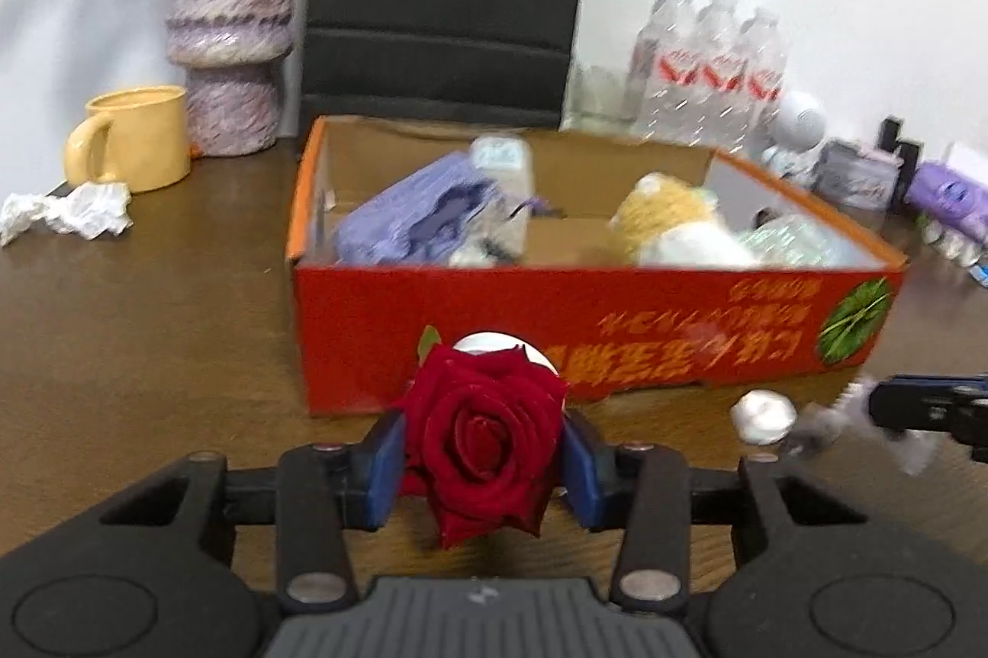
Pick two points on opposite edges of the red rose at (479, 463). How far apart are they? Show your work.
Real size ~ 4.6 cm
Edge pixels: (476, 535), (486, 353)
Size in pixels = sqrt((486 - 476)**2 + (535 - 353)**2) = 182 px
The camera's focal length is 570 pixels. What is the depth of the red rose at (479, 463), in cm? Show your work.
Depth = focal length * real size / size in pixels = 570 * 4.6 / 182 = 14.4 cm
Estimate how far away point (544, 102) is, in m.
0.524
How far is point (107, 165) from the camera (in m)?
0.390
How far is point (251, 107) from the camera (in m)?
0.503
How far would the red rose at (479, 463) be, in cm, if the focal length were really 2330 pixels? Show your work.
Depth = focal length * real size / size in pixels = 2330 * 4.6 / 182 = 58.9 cm
